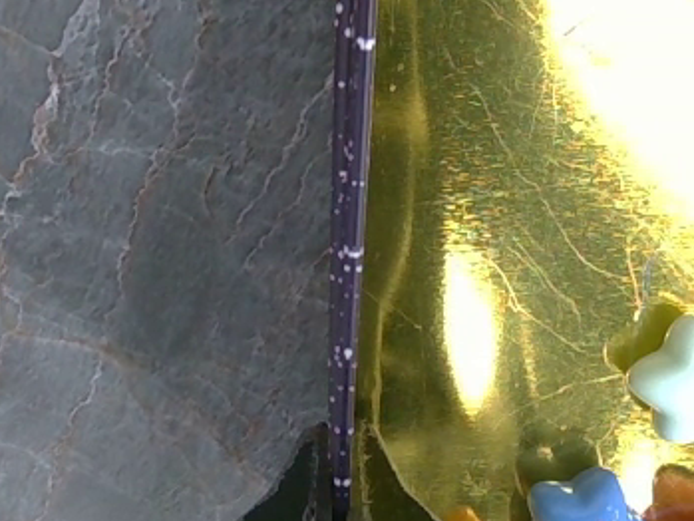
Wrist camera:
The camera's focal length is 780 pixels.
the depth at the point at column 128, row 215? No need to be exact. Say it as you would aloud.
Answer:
six inches
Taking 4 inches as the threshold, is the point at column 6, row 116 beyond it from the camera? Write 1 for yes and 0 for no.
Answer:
1
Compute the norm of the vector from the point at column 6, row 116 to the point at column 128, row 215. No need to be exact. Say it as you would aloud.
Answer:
one inch
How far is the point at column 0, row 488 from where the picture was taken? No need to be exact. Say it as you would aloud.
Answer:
six inches
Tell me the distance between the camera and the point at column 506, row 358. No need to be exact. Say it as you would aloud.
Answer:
six inches
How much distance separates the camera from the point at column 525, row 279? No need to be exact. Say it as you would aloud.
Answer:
six inches
